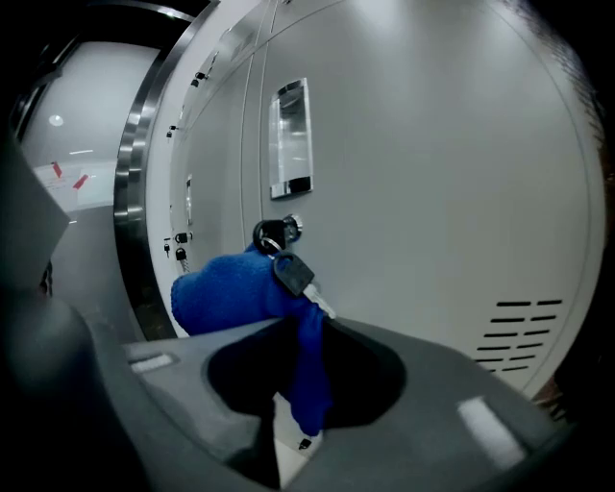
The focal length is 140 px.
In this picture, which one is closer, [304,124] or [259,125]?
[304,124]

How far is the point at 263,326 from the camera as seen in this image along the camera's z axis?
76mm

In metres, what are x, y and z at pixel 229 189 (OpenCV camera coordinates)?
(-0.098, -0.067, 0.160)

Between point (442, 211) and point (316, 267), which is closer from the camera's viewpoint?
point (442, 211)

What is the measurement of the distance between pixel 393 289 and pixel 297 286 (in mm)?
62

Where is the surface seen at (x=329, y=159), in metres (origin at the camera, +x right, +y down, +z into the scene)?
(0.014, -0.058, 0.090)

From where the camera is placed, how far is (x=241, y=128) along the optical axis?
0.442 ft

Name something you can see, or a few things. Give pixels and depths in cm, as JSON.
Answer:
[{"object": "recessed handle", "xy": [291, 137], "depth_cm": 10.1}, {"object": "door", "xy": [423, 183], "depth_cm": 6.3}, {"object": "hanging key", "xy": [287, 270], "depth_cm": 9.6}, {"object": "blue cloth", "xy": [231, 293], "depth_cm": 8.2}]

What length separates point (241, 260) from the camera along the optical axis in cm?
9.2

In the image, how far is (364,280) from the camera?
0.090m

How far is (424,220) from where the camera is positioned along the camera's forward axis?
66 mm

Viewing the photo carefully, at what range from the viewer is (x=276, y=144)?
0.363 ft

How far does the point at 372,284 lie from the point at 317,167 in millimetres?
88

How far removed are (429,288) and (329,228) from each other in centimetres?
7.4

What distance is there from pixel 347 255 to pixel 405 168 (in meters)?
0.063

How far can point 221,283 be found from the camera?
83mm

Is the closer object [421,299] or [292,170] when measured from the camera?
[421,299]

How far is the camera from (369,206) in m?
0.082
